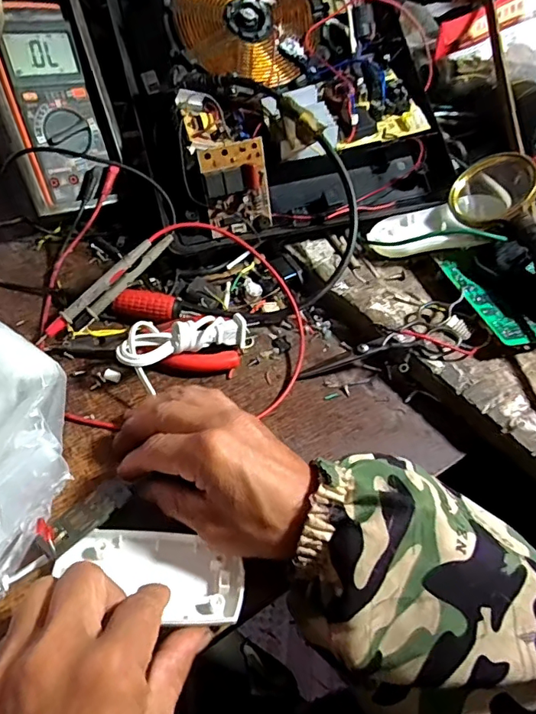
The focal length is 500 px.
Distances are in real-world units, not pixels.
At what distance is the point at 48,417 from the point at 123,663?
0.163 m

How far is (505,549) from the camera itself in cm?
30.0

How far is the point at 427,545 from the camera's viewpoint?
275 millimetres

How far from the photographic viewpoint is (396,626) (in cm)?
27.0

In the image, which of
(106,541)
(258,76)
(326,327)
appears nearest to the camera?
(106,541)

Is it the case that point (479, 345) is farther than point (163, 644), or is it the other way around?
point (479, 345)

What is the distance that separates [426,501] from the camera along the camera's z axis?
0.933 feet

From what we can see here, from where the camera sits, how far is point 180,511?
0.984 ft

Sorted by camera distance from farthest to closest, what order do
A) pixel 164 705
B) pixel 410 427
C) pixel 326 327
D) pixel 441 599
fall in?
pixel 326 327 → pixel 410 427 → pixel 441 599 → pixel 164 705

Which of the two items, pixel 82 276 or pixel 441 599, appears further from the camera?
pixel 82 276

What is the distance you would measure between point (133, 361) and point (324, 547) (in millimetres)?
186

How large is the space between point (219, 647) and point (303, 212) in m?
0.488

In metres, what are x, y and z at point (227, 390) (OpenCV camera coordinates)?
(-0.033, 0.027, 0.399)

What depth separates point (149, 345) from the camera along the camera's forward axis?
383mm

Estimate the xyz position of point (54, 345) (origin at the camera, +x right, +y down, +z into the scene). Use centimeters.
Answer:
(-17.2, -0.9, 39.2)

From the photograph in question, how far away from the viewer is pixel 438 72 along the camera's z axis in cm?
57.8

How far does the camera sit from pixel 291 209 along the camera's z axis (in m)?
0.497

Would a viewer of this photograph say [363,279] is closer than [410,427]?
No

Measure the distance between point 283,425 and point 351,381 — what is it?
74 millimetres

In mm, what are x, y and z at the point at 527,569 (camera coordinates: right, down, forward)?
(145, 120, 293)

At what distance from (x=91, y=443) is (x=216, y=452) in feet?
0.410

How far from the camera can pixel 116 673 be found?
0.196 m

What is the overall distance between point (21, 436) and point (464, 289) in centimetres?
35.6
